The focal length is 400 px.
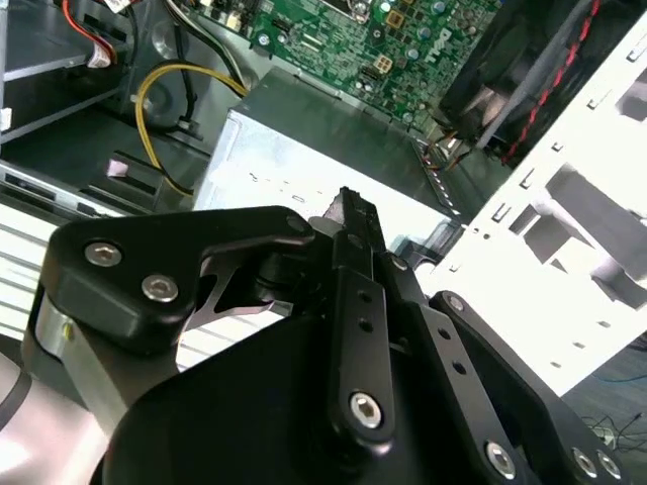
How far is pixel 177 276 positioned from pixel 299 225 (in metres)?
0.047

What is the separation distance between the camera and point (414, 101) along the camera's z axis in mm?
330

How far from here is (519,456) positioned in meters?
0.069

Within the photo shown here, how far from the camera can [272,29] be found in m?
0.307

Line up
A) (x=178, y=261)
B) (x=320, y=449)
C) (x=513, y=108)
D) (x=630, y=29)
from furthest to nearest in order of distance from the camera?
(x=513, y=108) > (x=630, y=29) > (x=178, y=261) > (x=320, y=449)

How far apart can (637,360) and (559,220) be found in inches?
70.31

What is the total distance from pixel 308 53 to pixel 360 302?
0.905 ft

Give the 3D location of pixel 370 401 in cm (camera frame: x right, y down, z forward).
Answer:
(0.8, 2.7, 6.7)

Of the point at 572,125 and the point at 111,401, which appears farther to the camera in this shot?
the point at 572,125

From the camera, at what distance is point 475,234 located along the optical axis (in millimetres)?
216

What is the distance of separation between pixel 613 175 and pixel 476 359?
0.354m

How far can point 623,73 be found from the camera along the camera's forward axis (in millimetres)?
169

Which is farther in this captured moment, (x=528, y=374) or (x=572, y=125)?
(x=572, y=125)

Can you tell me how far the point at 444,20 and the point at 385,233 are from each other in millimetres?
182

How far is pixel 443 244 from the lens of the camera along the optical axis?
23.3 cm

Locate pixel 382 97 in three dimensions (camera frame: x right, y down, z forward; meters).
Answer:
(0.050, -0.117, 0.330)

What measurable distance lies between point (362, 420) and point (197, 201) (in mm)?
189

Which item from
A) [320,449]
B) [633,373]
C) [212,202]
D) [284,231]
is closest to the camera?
[320,449]

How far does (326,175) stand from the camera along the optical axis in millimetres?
216

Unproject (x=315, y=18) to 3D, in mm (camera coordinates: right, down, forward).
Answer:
(-5, -167, 301)

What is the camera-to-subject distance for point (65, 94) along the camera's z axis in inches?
10.38

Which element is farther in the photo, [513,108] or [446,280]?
[446,280]

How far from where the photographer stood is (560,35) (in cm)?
17.3
